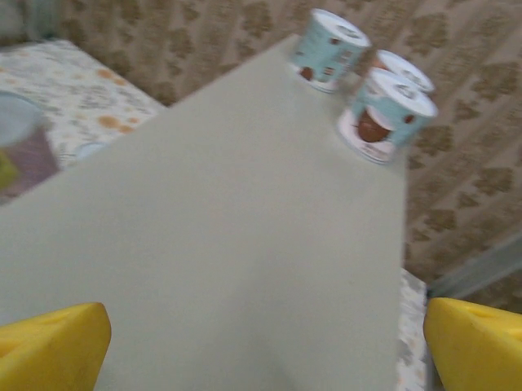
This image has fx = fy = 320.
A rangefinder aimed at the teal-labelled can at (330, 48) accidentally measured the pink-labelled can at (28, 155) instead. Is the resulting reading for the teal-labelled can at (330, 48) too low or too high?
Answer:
too low
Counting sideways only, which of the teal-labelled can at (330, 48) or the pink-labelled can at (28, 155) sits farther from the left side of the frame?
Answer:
the teal-labelled can
